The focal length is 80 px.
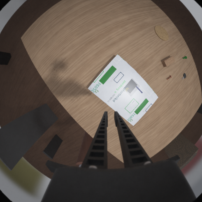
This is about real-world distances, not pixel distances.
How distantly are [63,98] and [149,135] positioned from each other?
0.438 m

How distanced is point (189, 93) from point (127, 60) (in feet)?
1.448

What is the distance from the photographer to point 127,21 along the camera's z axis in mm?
231

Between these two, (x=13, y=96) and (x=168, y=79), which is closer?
(x=168, y=79)

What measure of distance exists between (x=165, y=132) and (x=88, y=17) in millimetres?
686

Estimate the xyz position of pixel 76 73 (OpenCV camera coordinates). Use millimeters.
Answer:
(-87, -100, 289)

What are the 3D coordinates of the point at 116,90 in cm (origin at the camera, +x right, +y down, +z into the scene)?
(5.4, -3.5, 27.9)

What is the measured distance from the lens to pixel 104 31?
0.248 m

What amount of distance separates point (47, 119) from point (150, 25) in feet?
4.919

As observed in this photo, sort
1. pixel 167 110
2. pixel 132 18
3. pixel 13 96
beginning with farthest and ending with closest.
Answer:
pixel 13 96 > pixel 167 110 > pixel 132 18

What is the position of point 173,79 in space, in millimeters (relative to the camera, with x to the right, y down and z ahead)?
(345, -99, 287)

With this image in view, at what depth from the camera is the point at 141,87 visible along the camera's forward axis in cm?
27.6

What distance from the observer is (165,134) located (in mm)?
358

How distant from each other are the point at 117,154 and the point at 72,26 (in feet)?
2.125

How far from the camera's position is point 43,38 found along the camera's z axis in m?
0.245

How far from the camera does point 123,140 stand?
0.077 metres

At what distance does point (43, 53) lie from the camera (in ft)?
0.868

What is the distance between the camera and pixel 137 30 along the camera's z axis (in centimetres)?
24.1

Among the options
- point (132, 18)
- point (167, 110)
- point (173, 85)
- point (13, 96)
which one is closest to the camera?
point (132, 18)

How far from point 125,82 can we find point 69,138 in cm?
157.6

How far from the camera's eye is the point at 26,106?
130.6 centimetres

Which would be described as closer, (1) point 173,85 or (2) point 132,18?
(2) point 132,18

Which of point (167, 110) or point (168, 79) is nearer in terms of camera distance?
point (168, 79)
